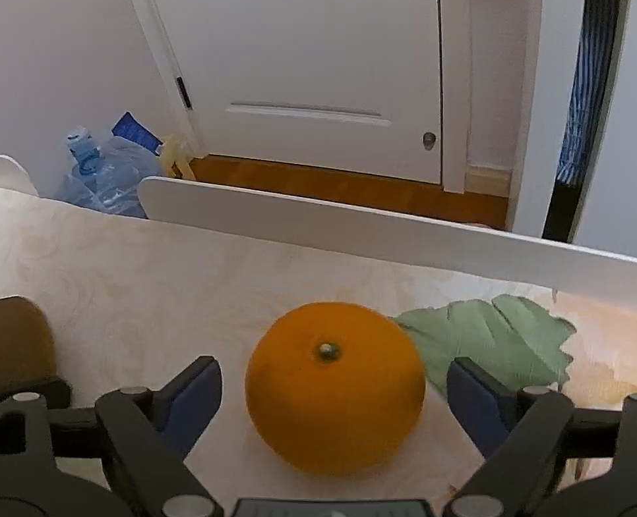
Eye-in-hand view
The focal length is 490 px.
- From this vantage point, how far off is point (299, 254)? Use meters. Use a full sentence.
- From where the picture was taken, point (299, 254) is about 0.217 m away.
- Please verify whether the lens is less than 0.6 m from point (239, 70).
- No
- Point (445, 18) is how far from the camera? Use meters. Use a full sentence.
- Relative to the camera, point (445, 18) sits at a depth of 0.935 m.
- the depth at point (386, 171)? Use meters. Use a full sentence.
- As far as I can tell, point (386, 171) is 1.353 m from the camera.
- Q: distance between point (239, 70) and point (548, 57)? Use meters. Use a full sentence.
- Point (548, 57) lies at a distance from point (239, 70) of about 1.197 m.
